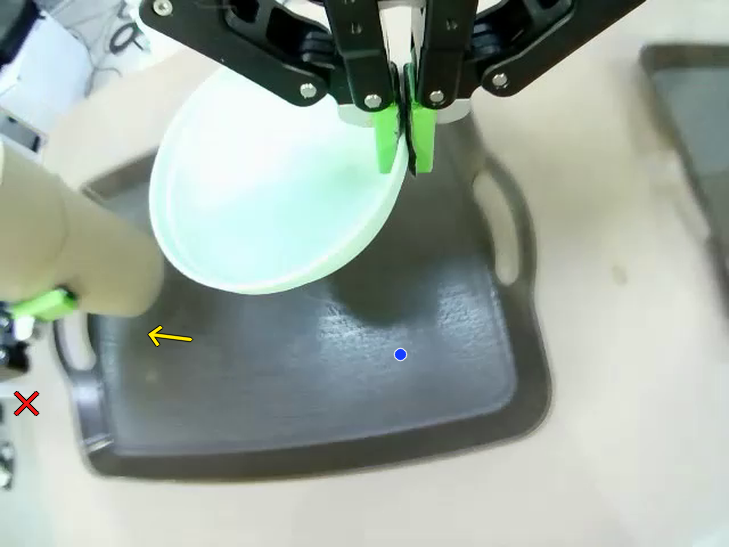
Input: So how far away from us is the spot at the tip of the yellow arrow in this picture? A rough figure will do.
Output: It's 32 centimetres away.
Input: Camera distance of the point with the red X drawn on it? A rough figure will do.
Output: I'd estimate 33 centimetres.
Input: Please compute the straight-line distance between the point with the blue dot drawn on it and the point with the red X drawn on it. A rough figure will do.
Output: About 43 centimetres, straight-line.
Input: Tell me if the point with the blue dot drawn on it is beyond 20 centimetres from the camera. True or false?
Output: true
